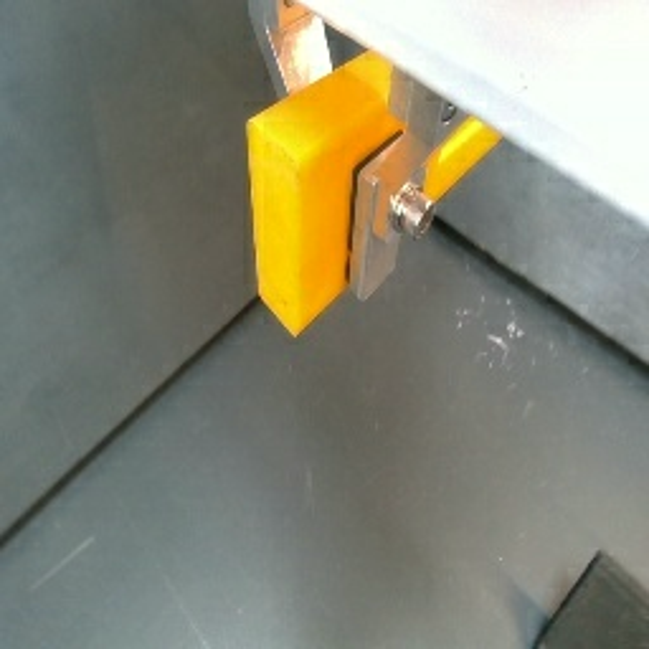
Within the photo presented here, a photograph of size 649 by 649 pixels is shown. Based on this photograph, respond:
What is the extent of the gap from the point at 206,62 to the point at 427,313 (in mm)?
185

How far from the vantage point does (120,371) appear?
8.62 inches

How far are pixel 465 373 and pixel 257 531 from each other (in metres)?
0.14

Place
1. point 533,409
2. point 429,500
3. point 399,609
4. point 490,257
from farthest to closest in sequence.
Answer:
point 490,257, point 533,409, point 429,500, point 399,609

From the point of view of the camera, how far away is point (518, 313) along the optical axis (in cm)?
26.8

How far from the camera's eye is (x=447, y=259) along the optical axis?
29.2cm

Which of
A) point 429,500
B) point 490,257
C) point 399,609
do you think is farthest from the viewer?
point 490,257

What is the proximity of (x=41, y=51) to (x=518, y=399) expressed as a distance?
29.6 cm

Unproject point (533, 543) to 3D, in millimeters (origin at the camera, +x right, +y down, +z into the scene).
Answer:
(110, 82, 199)

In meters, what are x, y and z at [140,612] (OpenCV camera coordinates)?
(-0.082, 0.100, 0.184)

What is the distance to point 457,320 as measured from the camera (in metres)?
0.27

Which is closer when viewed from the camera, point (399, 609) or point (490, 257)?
point (399, 609)

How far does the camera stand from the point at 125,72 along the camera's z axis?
0.22m

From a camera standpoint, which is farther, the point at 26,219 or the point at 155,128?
the point at 155,128

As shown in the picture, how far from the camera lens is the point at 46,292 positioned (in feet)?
0.66

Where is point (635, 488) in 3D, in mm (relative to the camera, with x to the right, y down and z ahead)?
(172, 65, 212)

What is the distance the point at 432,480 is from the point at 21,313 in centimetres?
22.0

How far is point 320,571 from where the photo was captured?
192mm

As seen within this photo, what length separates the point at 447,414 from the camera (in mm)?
232

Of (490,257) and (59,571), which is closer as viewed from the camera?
(59,571)

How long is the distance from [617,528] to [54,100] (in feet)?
1.09

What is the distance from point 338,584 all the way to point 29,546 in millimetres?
155

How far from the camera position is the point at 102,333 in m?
0.21
